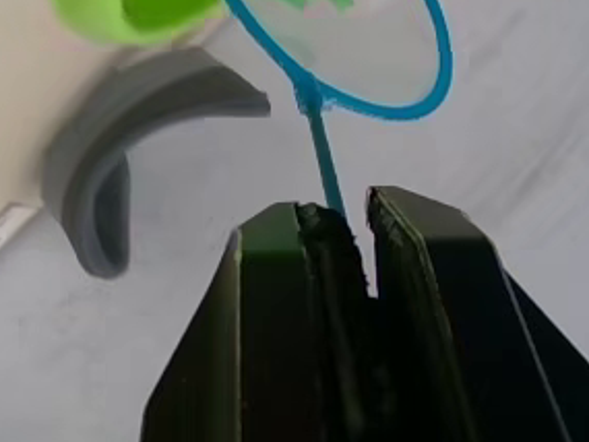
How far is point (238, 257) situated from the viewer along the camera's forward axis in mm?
76

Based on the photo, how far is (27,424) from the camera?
0.64 metres

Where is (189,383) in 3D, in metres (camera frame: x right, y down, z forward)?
(-0.009, 0.013, 0.066)

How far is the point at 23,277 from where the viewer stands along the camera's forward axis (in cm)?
62.3

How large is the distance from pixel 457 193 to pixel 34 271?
0.33 metres

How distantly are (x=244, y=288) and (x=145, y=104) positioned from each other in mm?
441

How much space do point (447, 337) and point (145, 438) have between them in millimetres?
25

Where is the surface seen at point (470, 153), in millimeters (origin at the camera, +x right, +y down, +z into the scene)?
(125, -48, 586)

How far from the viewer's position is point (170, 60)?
519 millimetres

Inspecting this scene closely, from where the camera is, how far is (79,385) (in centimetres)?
63.2

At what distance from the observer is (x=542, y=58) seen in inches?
23.06

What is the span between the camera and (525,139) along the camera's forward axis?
1.937 feet

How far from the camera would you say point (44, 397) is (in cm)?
63.5

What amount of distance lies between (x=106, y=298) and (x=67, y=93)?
20.2 cm

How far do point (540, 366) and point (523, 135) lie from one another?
0.55 meters

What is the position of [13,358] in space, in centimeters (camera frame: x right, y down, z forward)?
(-22.5, 11.0, 63.2)

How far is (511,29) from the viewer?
57.1cm
